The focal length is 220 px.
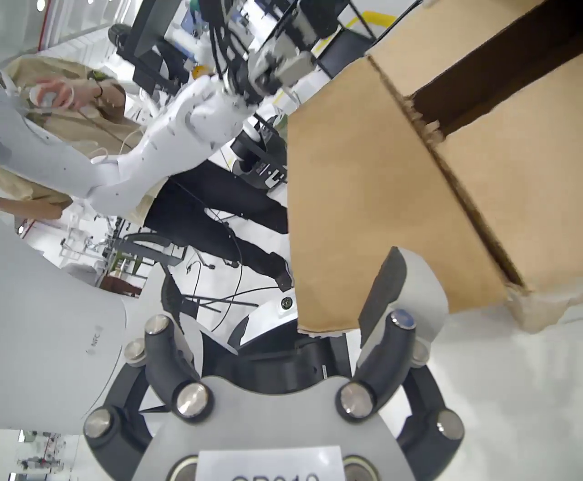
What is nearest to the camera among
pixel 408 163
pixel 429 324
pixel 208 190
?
pixel 429 324

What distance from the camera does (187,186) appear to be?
802 mm

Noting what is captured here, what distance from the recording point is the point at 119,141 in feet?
2.309

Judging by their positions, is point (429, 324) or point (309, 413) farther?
point (429, 324)

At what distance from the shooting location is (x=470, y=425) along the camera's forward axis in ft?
0.604

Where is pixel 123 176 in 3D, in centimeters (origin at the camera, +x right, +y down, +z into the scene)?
(-36.3, -13.8, 48.7)

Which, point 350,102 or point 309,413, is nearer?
point 309,413

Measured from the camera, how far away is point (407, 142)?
170mm

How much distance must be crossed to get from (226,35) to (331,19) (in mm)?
146

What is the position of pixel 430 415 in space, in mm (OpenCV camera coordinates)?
(46, 56, 65)

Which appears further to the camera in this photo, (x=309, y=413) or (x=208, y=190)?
(x=208, y=190)

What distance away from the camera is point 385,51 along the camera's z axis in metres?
0.232

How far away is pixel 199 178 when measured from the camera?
81.4 centimetres

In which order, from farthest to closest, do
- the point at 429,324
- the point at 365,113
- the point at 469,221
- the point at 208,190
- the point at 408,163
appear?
the point at 208,190, the point at 365,113, the point at 408,163, the point at 469,221, the point at 429,324

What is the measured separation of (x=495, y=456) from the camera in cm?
16.2

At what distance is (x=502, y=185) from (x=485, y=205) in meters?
0.015

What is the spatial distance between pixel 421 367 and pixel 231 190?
35.18 inches

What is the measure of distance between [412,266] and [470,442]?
235 millimetres

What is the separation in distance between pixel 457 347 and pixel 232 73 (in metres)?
0.461

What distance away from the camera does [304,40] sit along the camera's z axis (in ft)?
0.985

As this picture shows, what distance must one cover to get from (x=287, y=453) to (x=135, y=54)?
0.831 meters

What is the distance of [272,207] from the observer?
3.463 feet

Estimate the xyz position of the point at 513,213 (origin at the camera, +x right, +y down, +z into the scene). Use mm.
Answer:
(123, -13, 108)
